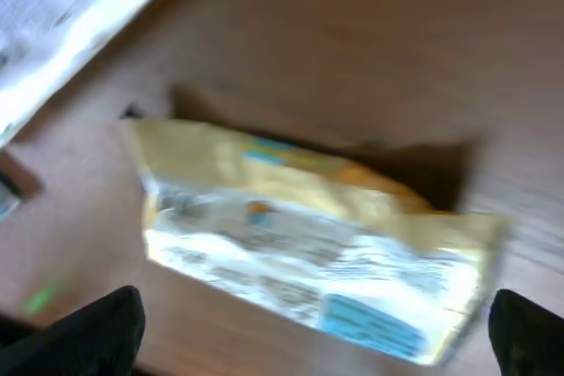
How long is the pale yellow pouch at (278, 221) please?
18.8 cm.
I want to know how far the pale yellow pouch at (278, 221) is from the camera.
19.1 cm.
